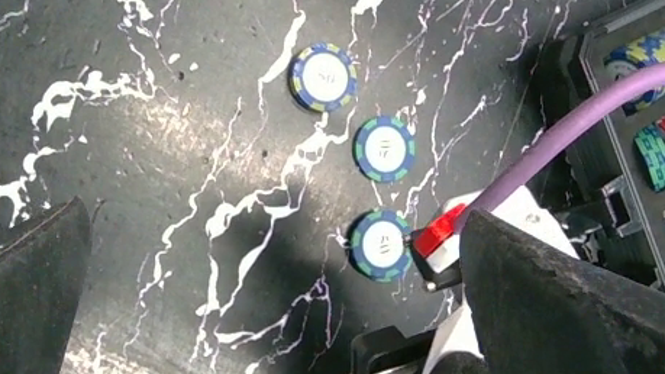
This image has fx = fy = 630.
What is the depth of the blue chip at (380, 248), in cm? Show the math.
Physical size ≈ 4.2 cm
Edge pixels: (380, 209), (380, 280)
Size in the image = 280 - 209 = 71 px
Distance from the camera = focal length * physical size / size in the image = 630 * 4.2 / 71 = 37.3 cm
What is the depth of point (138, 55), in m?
0.336
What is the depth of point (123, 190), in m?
0.331
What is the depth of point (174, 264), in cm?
33.7
